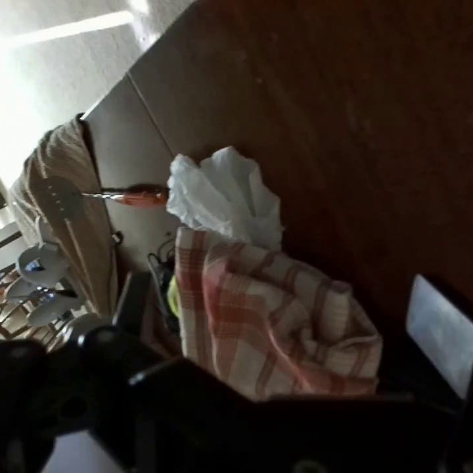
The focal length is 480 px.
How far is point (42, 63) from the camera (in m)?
2.60
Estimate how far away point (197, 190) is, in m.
0.42
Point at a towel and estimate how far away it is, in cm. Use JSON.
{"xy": [279, 332], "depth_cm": 34.6}
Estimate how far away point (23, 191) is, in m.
0.87
